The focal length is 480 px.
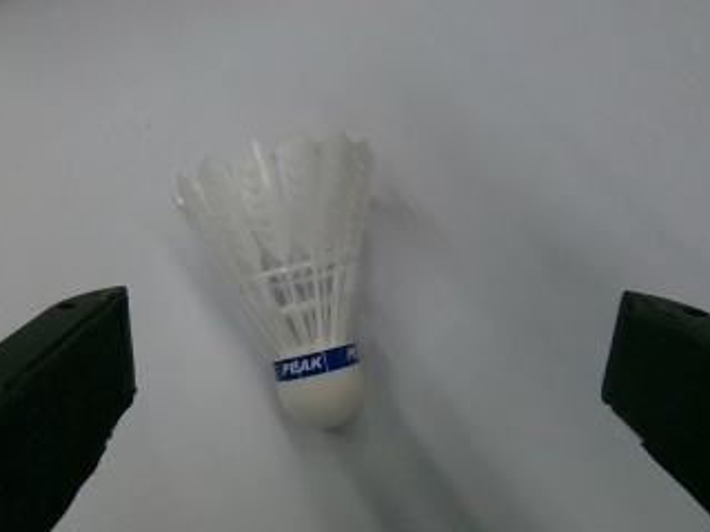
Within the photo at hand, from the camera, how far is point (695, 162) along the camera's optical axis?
185mm

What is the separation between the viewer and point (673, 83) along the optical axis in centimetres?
19.9

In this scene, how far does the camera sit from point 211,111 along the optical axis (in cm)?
19.9

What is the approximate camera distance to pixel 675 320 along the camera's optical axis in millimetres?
75

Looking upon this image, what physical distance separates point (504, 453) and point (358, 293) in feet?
0.22

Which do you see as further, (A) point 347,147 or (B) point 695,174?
(B) point 695,174

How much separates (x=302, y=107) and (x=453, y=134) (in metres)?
0.06

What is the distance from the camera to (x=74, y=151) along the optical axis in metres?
0.19

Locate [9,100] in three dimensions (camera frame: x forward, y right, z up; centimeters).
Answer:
(20.5, -15.6, 7.5)

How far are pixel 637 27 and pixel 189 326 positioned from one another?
218mm

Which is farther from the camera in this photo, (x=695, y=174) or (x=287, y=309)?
(x=695, y=174)

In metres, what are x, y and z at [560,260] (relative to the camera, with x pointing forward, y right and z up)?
(0.171, 0.070, 0.002)

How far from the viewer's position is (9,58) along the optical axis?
0.704 feet

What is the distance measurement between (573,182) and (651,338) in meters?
0.12

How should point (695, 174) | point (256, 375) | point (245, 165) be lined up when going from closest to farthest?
1. point (245, 165)
2. point (256, 375)
3. point (695, 174)

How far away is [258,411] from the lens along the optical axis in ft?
0.50

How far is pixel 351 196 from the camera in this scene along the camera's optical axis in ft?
0.44
